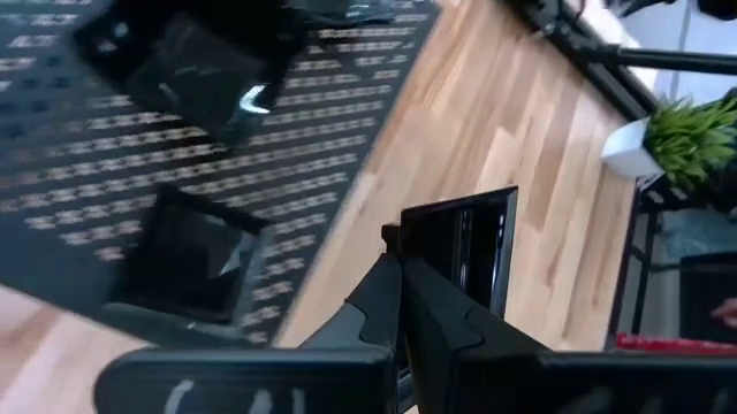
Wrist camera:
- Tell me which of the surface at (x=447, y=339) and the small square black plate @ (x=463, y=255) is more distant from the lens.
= small square black plate @ (x=463, y=255)
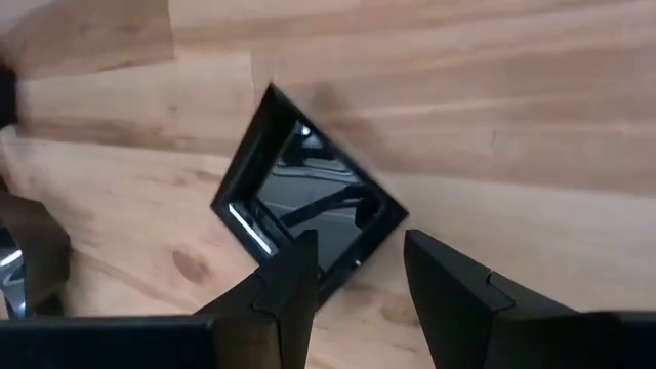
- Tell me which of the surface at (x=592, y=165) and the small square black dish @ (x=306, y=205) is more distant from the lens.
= small square black dish @ (x=306, y=205)
